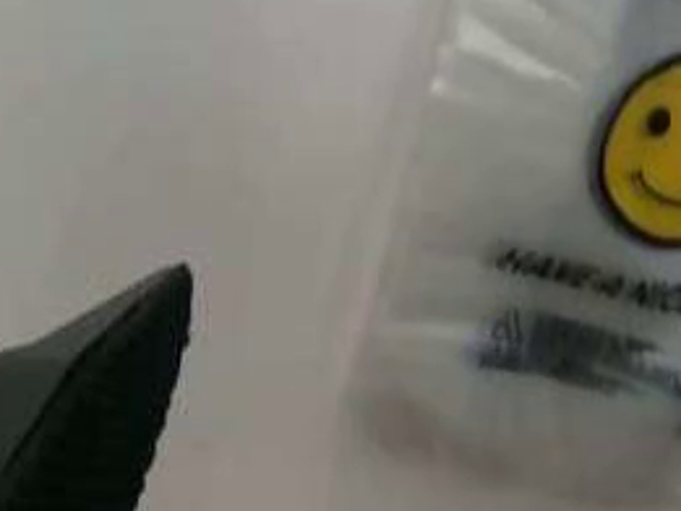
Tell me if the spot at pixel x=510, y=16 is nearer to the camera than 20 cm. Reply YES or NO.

NO

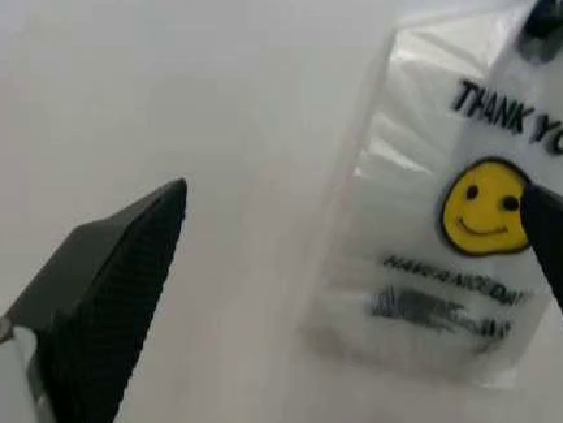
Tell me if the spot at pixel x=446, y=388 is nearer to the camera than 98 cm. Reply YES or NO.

YES

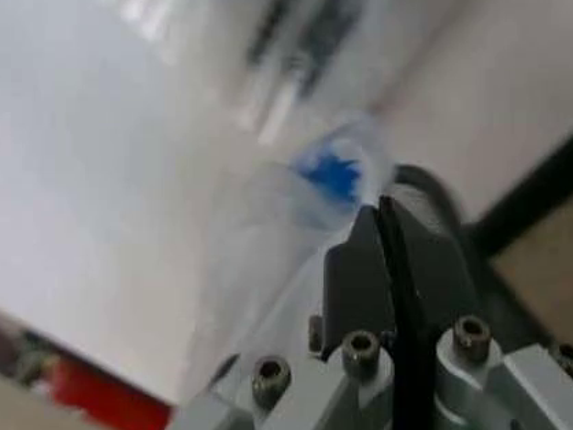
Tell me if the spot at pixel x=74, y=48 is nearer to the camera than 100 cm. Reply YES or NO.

YES

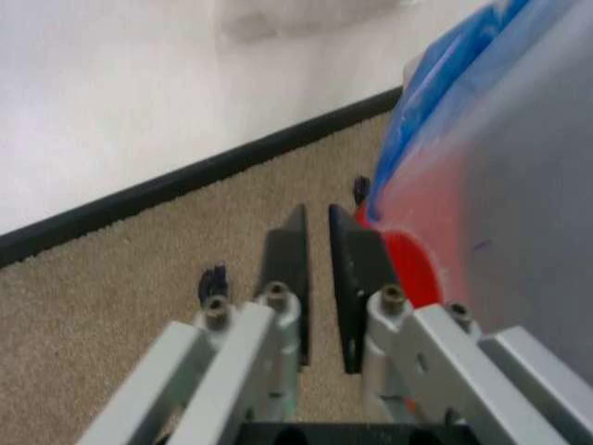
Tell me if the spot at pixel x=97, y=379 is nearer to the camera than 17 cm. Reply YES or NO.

NO

